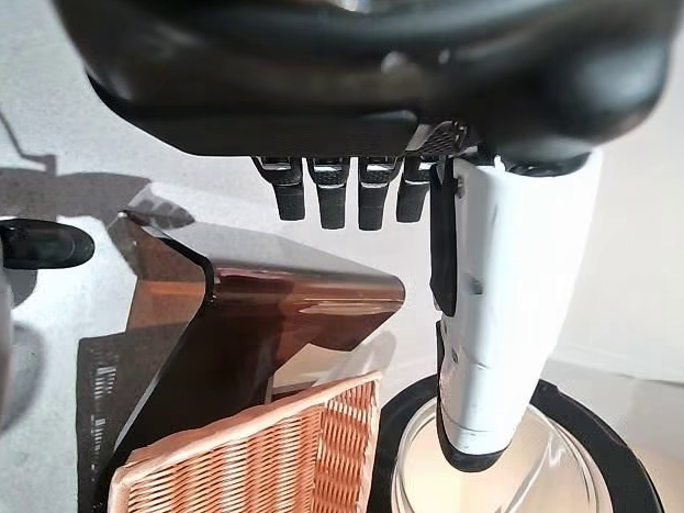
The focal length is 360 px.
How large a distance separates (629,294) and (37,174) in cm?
200.2

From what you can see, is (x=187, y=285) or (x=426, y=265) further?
(x=426, y=265)

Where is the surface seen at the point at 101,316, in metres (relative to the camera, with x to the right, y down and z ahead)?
(-0.385, 0.097, 0.583)

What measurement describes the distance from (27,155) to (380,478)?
2.358 ft

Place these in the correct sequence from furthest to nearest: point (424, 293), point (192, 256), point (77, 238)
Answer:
point (424, 293) → point (77, 238) → point (192, 256)

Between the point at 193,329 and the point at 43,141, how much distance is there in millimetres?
424

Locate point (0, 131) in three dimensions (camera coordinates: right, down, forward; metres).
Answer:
(-0.464, -0.171, 0.492)

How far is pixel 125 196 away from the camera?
0.60m

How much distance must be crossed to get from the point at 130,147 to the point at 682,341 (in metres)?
1.95

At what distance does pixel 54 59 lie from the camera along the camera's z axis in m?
0.52

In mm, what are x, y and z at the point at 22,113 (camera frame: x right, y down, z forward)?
(-446, -200, 505)

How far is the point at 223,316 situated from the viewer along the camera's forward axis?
13.14 inches

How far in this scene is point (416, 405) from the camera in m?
0.65

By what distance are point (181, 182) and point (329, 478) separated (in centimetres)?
54.4

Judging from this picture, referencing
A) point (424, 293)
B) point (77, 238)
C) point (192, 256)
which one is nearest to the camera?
point (192, 256)

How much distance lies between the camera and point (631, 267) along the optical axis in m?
1.50

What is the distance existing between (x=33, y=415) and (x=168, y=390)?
11.08 inches

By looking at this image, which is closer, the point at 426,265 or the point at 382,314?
the point at 382,314

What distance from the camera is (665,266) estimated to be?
1.40 metres

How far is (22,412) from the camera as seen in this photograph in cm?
50.2

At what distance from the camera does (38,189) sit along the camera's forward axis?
52.4 centimetres

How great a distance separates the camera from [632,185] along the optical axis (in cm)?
145.6

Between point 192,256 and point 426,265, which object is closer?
point 192,256
